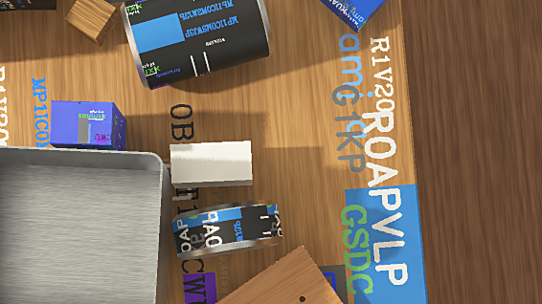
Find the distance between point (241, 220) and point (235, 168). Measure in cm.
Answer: Around 6.0 centimeters.
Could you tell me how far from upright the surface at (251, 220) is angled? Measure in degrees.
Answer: Around 62°.
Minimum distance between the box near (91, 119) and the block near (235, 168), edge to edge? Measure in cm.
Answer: Around 4.1 centimeters.
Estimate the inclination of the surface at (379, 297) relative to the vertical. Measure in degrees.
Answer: Around 90°.
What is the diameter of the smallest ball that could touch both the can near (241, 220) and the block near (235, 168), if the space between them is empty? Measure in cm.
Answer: Around 1.9 centimeters.
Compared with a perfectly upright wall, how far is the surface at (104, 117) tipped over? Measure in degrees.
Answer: Around 90°.
